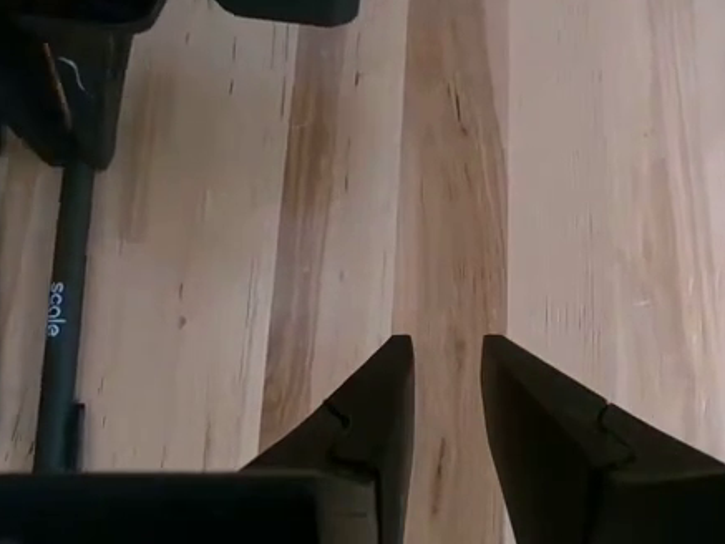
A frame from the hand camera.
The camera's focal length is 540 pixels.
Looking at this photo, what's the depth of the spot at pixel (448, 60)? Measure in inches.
8.9 in
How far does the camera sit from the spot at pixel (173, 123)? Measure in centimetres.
21.4 cm
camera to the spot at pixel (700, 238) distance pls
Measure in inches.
8.6 in
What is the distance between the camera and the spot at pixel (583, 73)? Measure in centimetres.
22.9 cm
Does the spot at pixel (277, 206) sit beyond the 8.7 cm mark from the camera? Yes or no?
Yes
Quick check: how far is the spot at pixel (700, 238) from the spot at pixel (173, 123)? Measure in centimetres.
22.2 cm
